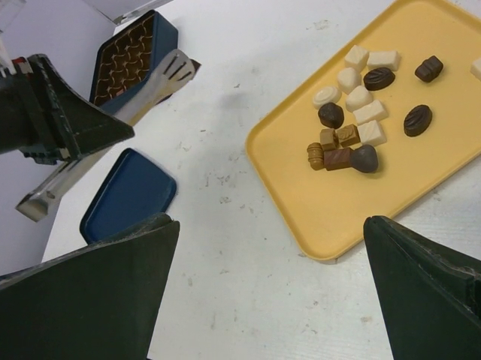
Which vertical line of a 3x3 composition grid lies farther from the yellow tray at column 325, row 200: right or left?
=> Left.
If a pan meant to centre the yellow tray at column 325, row 200 went the right way but far too far, which edge of the view would the yellow tray at column 325, row 200 drift toward, left or right?
=> Left.
From the wrist camera's view, if the gripper slides right, is it moving toward or away from the cream cube at column 370, row 130?
=> Toward.
